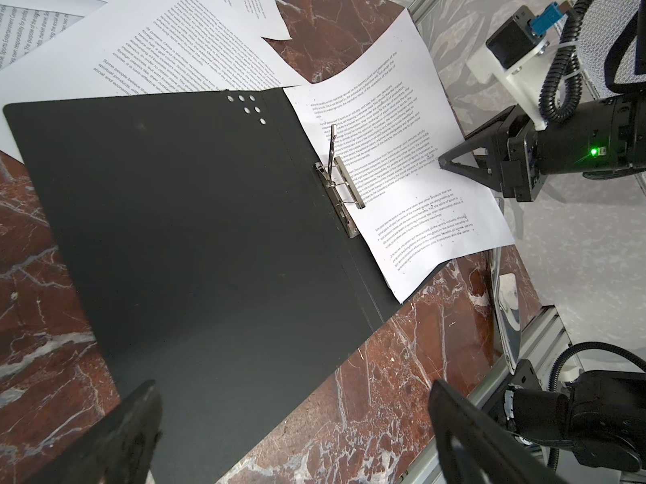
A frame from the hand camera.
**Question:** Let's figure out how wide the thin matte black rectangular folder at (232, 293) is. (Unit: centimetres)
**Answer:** Approx. 26.0 cm

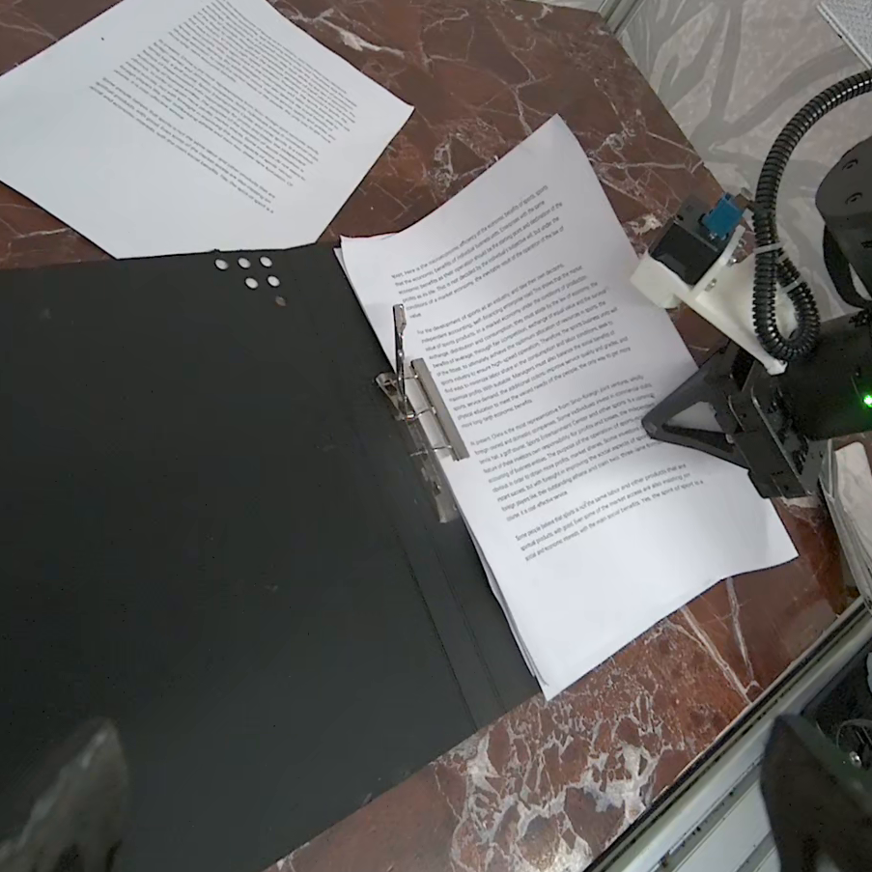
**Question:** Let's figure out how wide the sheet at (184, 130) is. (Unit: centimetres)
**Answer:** Approx. 21.4 cm

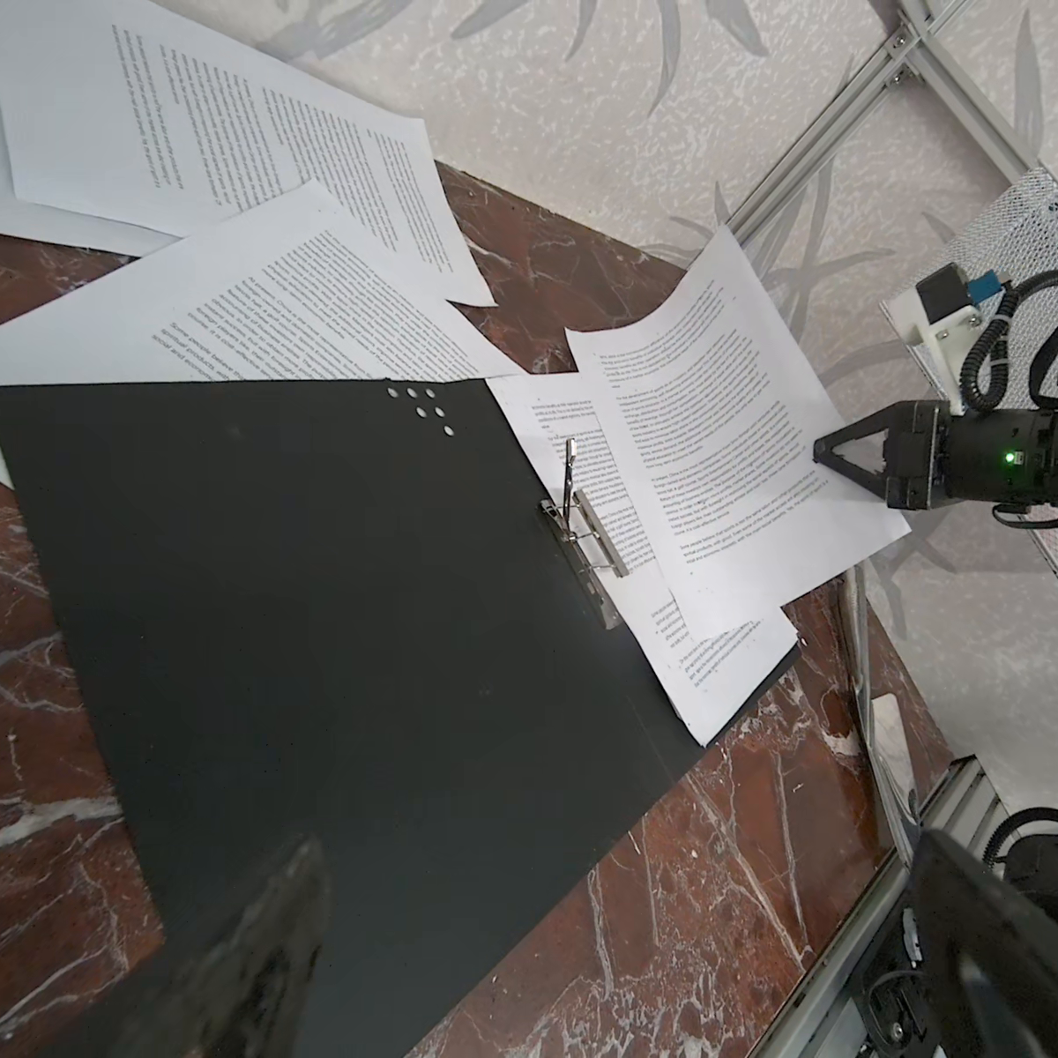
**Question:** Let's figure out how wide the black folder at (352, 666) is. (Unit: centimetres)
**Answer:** Approx. 25.7 cm

